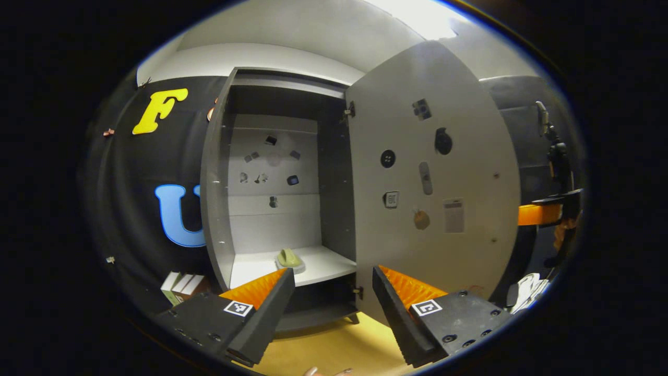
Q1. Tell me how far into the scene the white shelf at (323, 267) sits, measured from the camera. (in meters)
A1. 0.433 m.

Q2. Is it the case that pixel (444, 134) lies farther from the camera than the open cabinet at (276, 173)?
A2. No.

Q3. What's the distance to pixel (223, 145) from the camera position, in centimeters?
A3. 38.3 cm.

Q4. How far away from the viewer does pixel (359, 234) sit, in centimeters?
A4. 41.4 cm.

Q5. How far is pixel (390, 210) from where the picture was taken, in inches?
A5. 13.0 in.

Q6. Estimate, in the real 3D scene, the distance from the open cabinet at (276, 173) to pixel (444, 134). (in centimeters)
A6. 56.5 cm.

